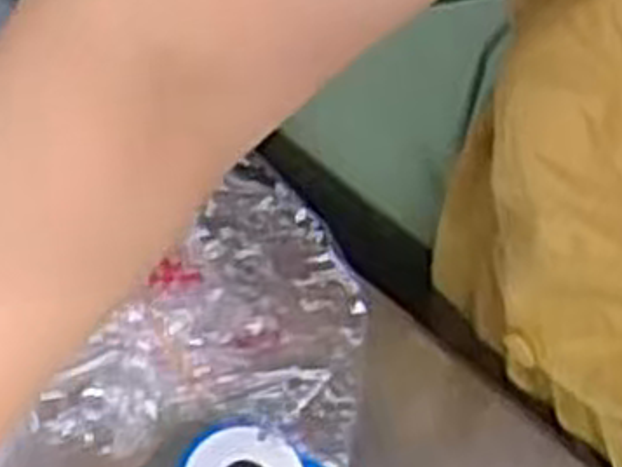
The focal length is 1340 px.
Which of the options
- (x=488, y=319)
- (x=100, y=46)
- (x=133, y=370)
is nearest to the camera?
(x=100, y=46)

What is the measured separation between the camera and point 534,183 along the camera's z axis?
1.243ft

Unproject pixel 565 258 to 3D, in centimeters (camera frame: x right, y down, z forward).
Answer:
(7.1, 0.7, 38.2)

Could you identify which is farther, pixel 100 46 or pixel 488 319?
pixel 488 319

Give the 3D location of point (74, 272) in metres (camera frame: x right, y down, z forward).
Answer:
(-0.066, 0.011, 0.370)

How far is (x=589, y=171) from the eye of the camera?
357mm

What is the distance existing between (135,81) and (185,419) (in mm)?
177

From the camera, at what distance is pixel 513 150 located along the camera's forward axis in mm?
386

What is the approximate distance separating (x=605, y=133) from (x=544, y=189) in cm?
3.2

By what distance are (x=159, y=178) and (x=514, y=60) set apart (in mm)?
104

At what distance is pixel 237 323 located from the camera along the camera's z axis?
49.7 centimetres

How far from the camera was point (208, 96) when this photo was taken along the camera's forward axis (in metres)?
0.367

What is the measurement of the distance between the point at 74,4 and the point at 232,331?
17.2 centimetres

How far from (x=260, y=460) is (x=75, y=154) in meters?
0.175

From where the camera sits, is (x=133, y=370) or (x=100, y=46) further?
(x=133, y=370)

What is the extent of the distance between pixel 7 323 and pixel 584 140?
16.2cm

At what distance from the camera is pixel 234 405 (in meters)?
0.491

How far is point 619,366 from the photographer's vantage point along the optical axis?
0.397 metres

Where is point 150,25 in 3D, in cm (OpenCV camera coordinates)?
(-4.2, -5.4, 34.6)

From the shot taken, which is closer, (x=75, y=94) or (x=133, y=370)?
(x=75, y=94)

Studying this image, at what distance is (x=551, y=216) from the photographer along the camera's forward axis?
0.377m

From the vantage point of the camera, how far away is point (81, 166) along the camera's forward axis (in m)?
0.360

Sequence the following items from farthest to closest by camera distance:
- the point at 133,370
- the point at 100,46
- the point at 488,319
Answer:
the point at 488,319 > the point at 133,370 > the point at 100,46
